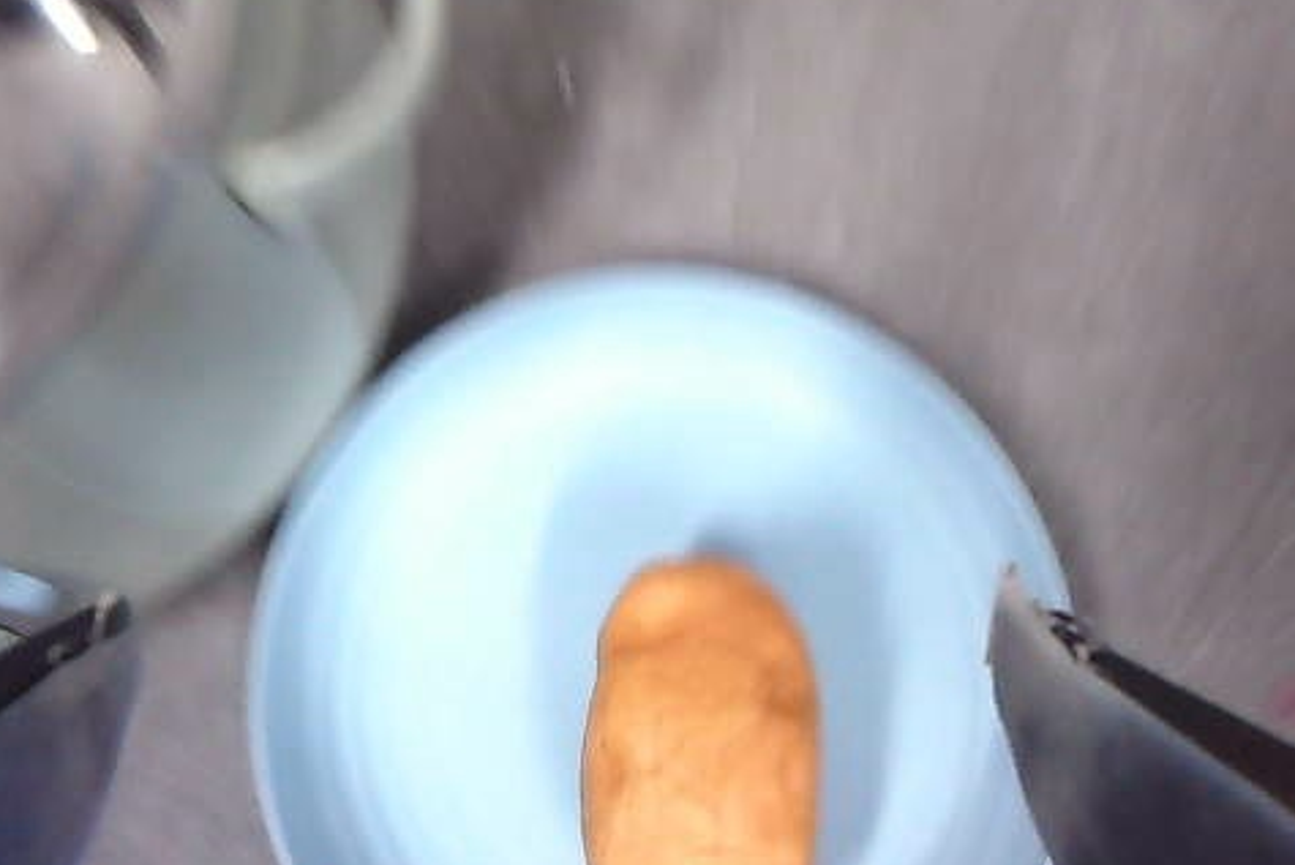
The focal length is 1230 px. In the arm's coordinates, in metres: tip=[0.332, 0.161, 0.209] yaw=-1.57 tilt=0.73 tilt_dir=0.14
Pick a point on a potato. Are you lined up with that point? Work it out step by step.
Potato: at (702, 740)
Spot straight below the gripper: (650, 734)
Error right in the picture ≈ 0.011 m
Error up in the picture ≈ -0.001 m
Picture right, in the arm's axes = (cos(yaw), sin(yaw)) = (cos(-1.57), sin(-1.57)) = (0.001, -1.000)
Picture up, in the arm's axes = (-sin(yaw), cos(yaw)) = (1.000, 0.001)
Move = error right × picture right + error up × picture up = 0.011 × (0.001, -1.000) + (-0.001) × (1.000, 0.001) = (-0.001, -0.011) m
Target = tip + move = (0.332, 0.161) + (-0.001, -0.011) = (0.331, 0.150) m
Distance to move = √((-0.001)² + (-0.011)²) = 0.011 m
Lined up (within 0.02 m)? 0.011 < 0.02, so yes
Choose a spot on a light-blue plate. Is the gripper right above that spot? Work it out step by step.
Light-blue plate: at (603, 424)
Spot straight below the gripper: (650, 734)
Error right in the picture ≈ -0.014 m
Error up in the picture ≈ 0.085 m
Picture right, in the arm's axes = (cos(yaw), sin(yaw)) = (cos(-1.57), sin(-1.57)) = (0.001, -1.000)
Picture up, in the arm's axes = (-sin(yaw), cos(yaw)) = (1.000, 0.001)
Move = error right × picture right + error up × picture up = -0.014 × (0.001, -1.000) + 0.085 × (1.000, 0.001) = (0.085, 0.014) m
Target = tip + move = (0.332, 0.161) + (0.085, 0.014) = (0.417, 0.175) m
Distance to move = √(0.085² + 0.014²) = 0.086 m
Lined up (within 0.02 m)? 0.086 ≥ 0.02, so no
